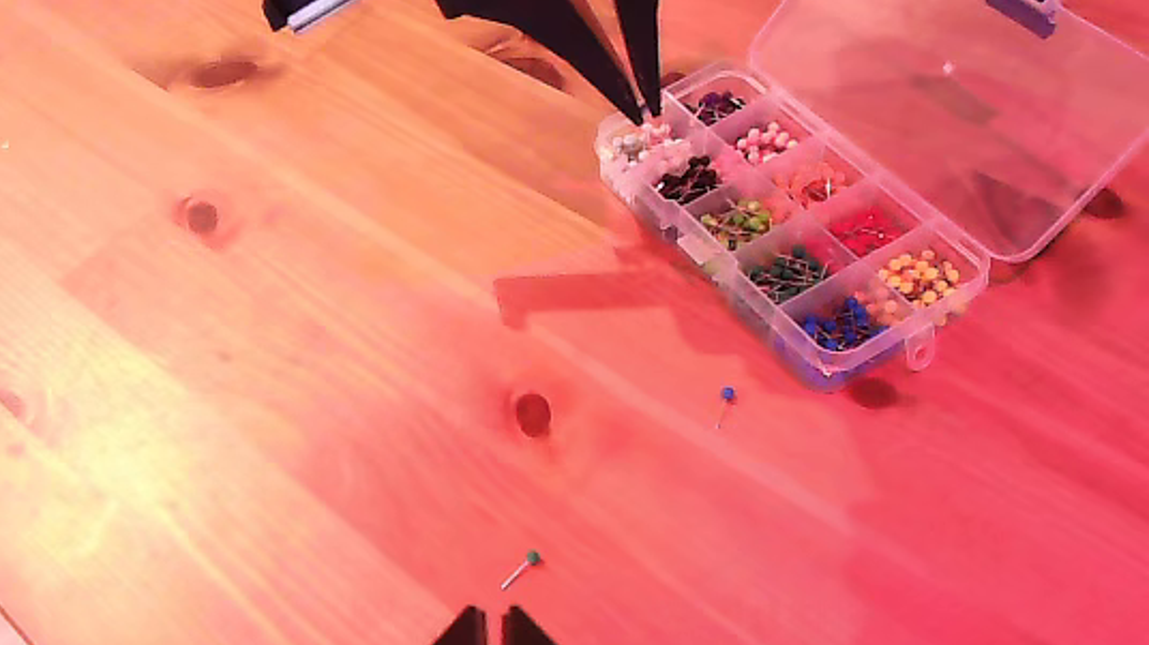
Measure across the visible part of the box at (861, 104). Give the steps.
Physical span ≈ 12.3 cm
Edges: (772, 15), (1017, 260)
Span in pixels = √((1017 - 772)² + (260 - 15)²) = 346 px
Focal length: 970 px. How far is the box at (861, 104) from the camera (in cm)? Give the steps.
Depth = focal length · physical span / span in pixels = 970 · 12.3 / 346 = 34.5 cm
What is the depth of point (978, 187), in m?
0.326
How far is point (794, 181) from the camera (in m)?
0.327
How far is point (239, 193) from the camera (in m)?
0.372
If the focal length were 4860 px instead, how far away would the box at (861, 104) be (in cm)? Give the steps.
Depth = focal length · physical span / span in pixels = 4860 · 12.3 / 346 = 172.8 cm
